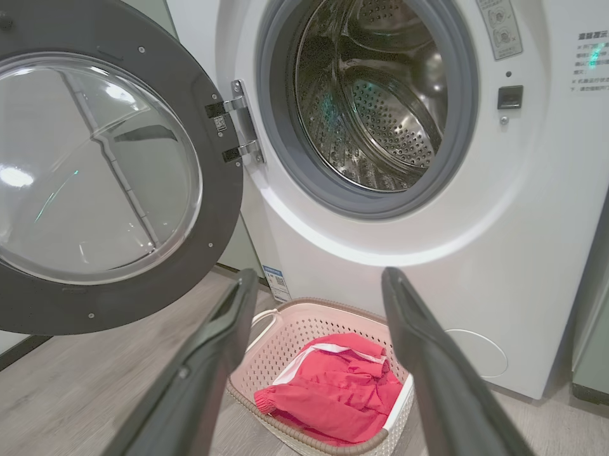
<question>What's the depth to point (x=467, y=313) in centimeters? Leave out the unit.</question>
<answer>46.7</answer>
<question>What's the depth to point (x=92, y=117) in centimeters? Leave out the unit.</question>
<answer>43.3</answer>
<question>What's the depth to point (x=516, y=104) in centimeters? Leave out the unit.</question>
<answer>32.1</answer>
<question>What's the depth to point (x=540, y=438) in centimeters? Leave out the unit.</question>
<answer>44.1</answer>
